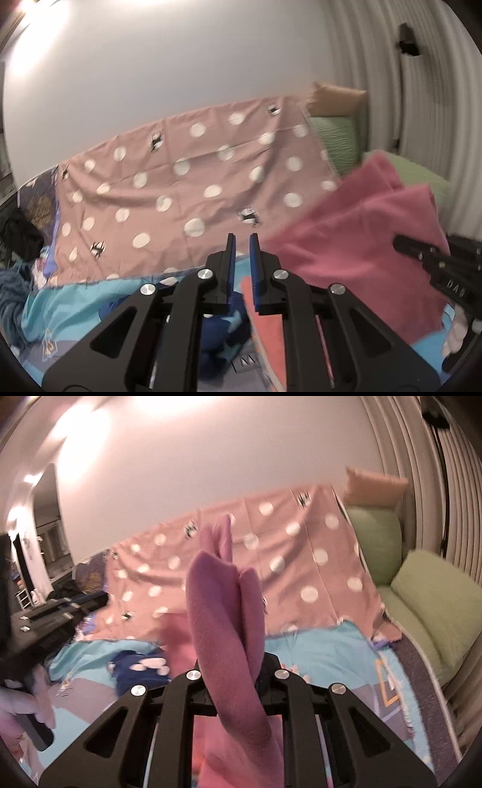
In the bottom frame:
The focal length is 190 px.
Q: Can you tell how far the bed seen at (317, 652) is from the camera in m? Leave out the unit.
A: 0.438
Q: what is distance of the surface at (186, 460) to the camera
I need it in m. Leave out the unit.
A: 0.858
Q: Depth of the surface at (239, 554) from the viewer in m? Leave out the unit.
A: 0.832
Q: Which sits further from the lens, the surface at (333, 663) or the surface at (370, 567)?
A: surface at (370, 567)
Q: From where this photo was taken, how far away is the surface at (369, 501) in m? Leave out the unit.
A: 0.693
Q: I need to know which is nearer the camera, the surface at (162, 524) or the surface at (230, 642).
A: surface at (230, 642)
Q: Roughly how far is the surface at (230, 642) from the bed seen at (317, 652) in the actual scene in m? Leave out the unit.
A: 0.446
